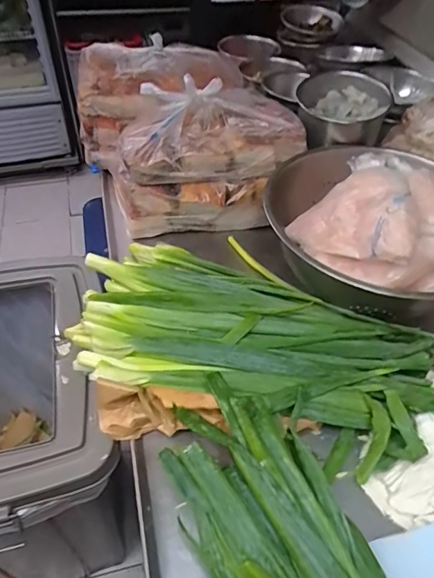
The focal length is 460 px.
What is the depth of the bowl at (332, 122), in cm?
77.6
